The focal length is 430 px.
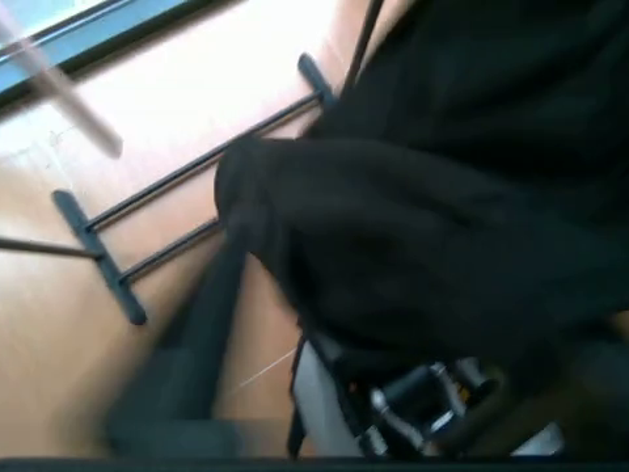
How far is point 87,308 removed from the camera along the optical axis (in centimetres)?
114.5

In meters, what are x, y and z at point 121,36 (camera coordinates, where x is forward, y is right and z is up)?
(1.209, -0.535, 0.555)

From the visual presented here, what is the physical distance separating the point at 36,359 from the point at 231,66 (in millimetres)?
944

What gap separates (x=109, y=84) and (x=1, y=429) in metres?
0.937

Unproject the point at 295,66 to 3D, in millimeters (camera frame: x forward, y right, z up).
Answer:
(1262, -56, 501)

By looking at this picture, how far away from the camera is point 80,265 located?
3.798 feet

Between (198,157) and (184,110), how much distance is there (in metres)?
0.145

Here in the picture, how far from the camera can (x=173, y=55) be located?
1.244m

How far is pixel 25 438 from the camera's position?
109.8 cm

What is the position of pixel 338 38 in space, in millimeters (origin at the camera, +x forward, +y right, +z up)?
(1281, 73, 595)

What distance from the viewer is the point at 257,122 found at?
1234mm

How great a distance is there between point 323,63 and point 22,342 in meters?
1.110

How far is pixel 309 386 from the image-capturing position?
101.9cm

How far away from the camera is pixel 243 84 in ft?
4.089

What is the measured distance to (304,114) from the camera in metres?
1.241

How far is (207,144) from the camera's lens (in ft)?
3.999

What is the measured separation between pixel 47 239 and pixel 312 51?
0.899m

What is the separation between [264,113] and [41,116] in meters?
0.602
